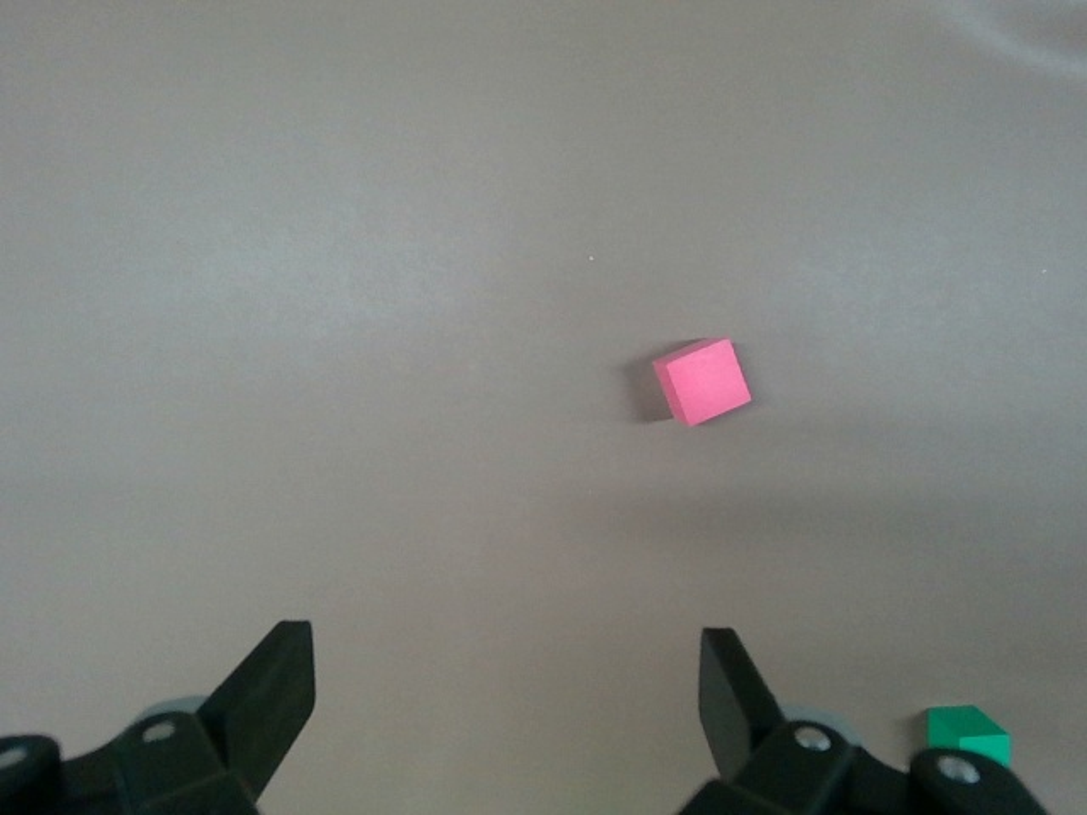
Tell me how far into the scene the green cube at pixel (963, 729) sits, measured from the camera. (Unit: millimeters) 643 millimeters
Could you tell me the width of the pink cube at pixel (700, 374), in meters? 0.067 meters
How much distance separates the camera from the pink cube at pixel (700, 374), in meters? 0.568 meters
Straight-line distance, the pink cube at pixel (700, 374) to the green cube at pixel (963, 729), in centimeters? 45.0 centimeters
